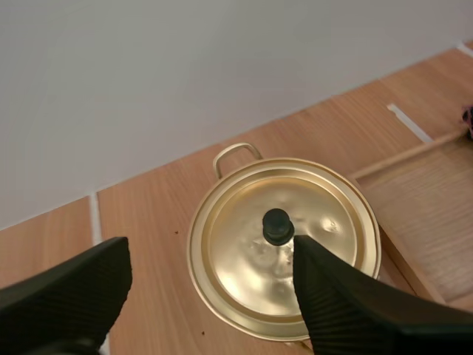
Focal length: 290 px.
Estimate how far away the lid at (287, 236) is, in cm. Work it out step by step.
Actual size ≈ 16.9 cm
Opposite edges: (208, 308), (349, 182)
Size in the image = √((349 - 208)² + (308 - 182)²) = 189 px
Depth = focal length · actual size / size in the image = 290 · 16.9 / 189 = 25.9 cm
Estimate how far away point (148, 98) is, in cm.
33.8
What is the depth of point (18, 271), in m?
0.375
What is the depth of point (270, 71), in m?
0.367
